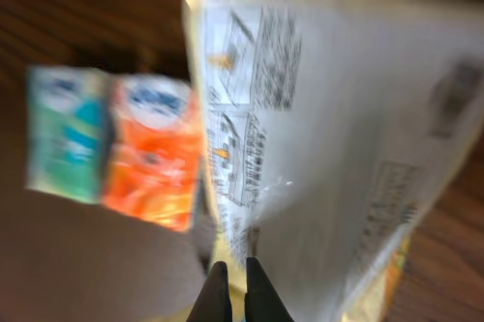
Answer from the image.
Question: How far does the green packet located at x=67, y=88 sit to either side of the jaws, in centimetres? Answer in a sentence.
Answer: The side offset from the fingertips to the green packet located at x=67, y=88 works out to 8.7 centimetres to the left.

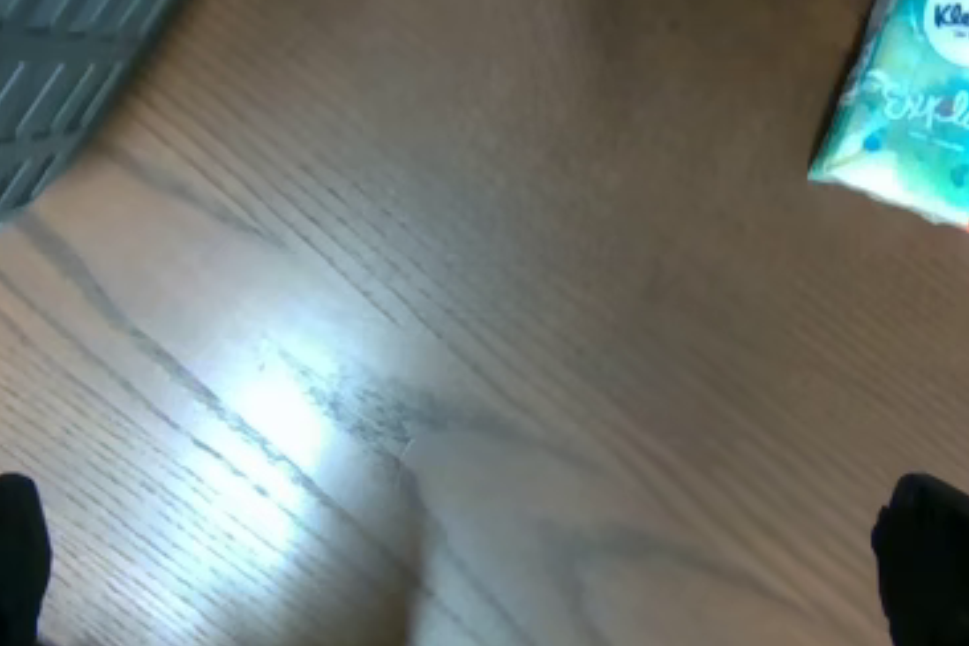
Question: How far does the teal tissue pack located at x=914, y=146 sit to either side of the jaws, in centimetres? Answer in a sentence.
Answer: The side offset from the fingertips to the teal tissue pack located at x=914, y=146 works out to 15.3 centimetres to the right.

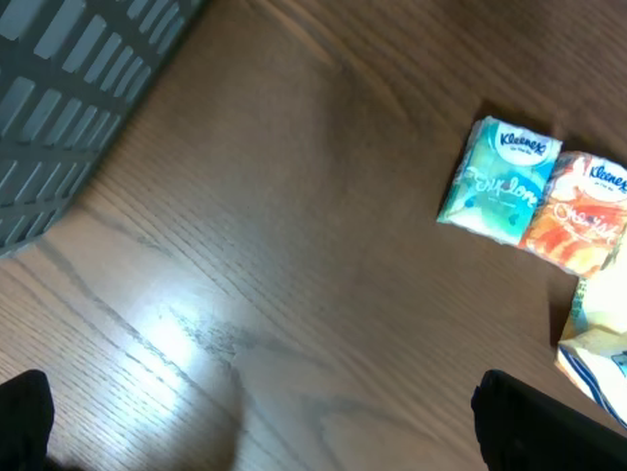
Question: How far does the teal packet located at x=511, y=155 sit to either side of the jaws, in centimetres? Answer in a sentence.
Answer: The side offset from the fingertips to the teal packet located at x=511, y=155 works out to 16.5 centimetres to the right.

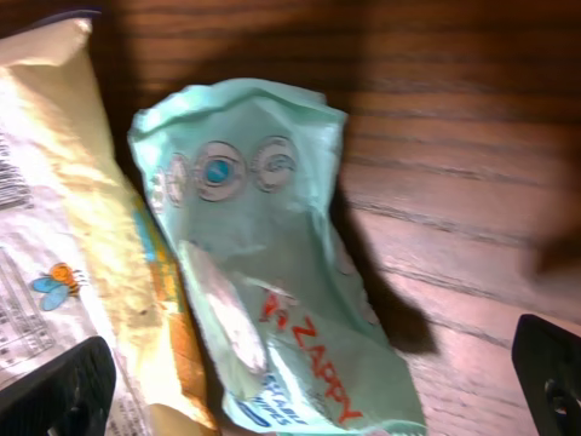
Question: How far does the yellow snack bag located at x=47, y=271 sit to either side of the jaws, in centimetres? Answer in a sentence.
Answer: The side offset from the fingertips to the yellow snack bag located at x=47, y=271 works out to 8.2 centimetres to the left.

